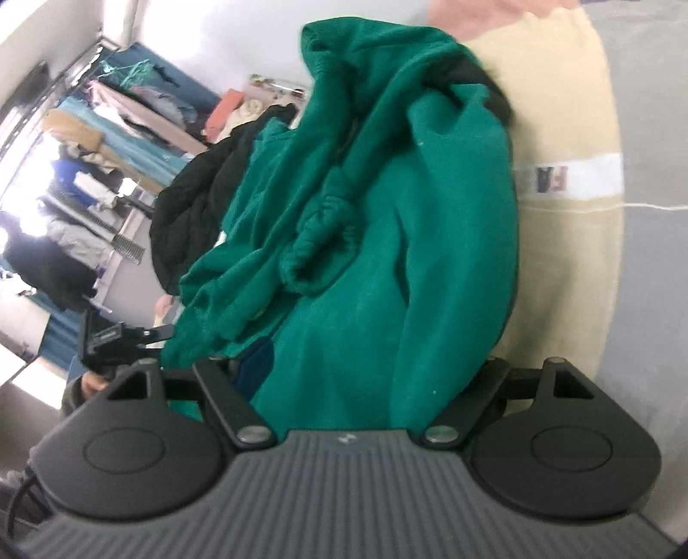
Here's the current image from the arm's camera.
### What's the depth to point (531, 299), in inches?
5.9

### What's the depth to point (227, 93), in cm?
198.7

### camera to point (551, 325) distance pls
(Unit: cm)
13.5

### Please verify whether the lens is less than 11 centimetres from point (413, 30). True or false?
false

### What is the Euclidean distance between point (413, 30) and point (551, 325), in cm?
31.8

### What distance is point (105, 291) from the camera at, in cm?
183.6

